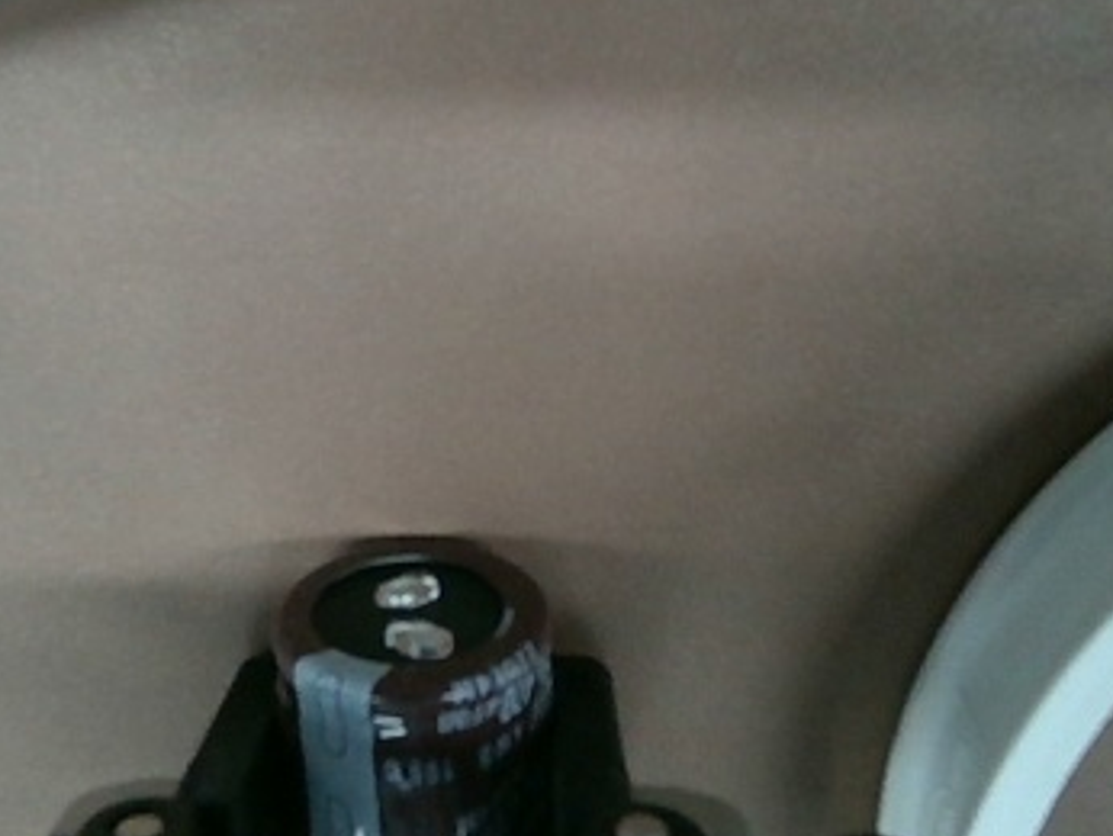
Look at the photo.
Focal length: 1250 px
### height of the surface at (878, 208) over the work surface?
Its height is 0.000m.

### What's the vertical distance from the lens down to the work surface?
It's 0.133m up.

